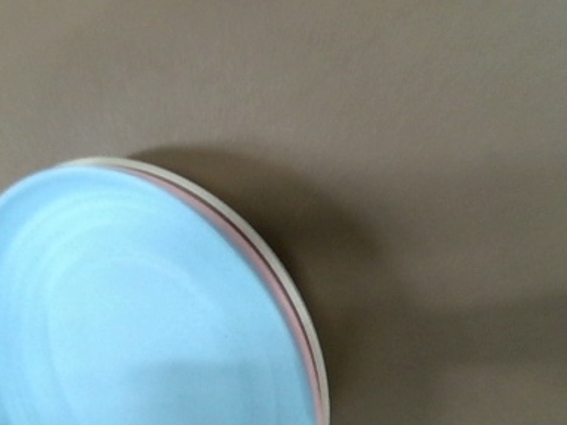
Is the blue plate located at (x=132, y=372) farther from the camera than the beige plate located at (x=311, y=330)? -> Yes
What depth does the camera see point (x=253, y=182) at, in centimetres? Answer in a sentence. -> The depth of point (x=253, y=182) is 23.2 centimetres.
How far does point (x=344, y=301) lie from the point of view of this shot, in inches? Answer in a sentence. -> Relative to the camera, point (x=344, y=301) sits at a depth of 8.9 inches.
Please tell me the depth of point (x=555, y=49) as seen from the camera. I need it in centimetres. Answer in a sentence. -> From the lens, point (x=555, y=49) is about 18.7 centimetres away.
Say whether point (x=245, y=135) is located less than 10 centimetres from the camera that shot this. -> No
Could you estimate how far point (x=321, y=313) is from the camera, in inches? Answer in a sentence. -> The z-distance from the camera to point (x=321, y=313) is 9.0 inches.
